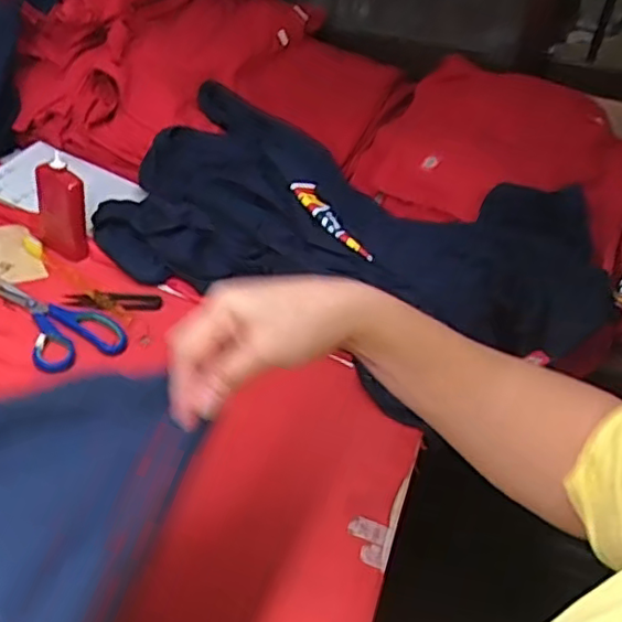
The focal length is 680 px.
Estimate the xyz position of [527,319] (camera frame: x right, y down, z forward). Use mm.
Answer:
(249, 10, 791)

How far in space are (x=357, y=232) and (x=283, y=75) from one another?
39.1cm

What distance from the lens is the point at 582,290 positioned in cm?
79.9

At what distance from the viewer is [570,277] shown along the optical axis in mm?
788

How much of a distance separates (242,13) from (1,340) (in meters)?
0.673

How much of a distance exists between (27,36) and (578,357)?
79.1cm

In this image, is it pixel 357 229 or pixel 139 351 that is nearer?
pixel 139 351

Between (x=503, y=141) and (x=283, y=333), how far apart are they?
0.732m

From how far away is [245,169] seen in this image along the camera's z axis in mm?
772

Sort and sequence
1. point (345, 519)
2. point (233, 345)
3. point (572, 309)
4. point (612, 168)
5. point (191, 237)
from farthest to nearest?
point (612, 168)
point (572, 309)
point (191, 237)
point (345, 519)
point (233, 345)

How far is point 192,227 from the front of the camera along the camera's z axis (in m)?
0.729

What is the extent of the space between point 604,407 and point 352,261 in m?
0.359

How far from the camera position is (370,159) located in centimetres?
93.4

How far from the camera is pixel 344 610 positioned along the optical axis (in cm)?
50.9

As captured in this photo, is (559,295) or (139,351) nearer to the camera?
(139,351)

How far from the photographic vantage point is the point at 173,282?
741mm

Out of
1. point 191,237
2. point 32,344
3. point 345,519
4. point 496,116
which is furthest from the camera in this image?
point 496,116

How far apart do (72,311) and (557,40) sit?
5.446 ft

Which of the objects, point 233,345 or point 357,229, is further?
point 357,229

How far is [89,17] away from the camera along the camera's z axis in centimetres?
84.2

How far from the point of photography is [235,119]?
0.899 metres

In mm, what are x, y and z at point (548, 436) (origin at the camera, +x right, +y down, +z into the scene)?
(146, 77, 422)

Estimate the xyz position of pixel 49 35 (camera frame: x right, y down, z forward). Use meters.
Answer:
(-0.328, -0.345, 0.852)
